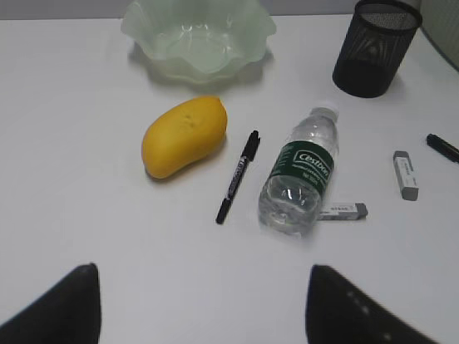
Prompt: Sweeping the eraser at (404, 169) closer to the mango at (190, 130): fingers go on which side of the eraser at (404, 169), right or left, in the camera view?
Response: Right.

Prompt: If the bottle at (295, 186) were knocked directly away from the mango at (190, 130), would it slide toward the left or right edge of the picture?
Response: Right.

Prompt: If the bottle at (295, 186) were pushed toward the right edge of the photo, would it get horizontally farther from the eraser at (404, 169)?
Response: No.

